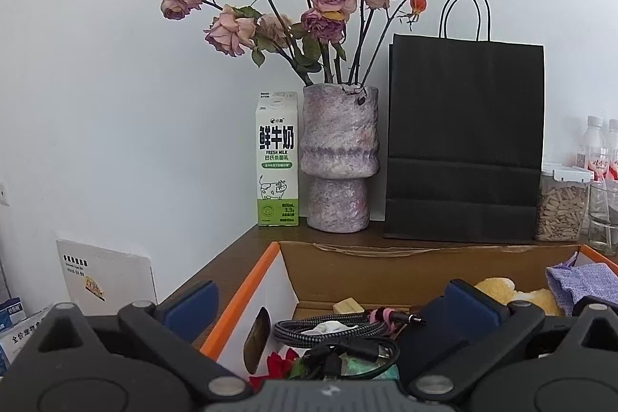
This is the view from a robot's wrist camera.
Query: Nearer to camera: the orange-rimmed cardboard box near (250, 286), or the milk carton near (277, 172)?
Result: the orange-rimmed cardboard box
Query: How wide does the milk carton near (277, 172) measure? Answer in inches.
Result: approx. 2.8 inches
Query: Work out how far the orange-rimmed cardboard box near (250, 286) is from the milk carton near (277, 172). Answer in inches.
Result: approx. 14.6 inches
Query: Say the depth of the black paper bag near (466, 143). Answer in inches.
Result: approx. 20.5 inches
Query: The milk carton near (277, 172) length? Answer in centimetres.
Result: approx. 23.3 centimetres
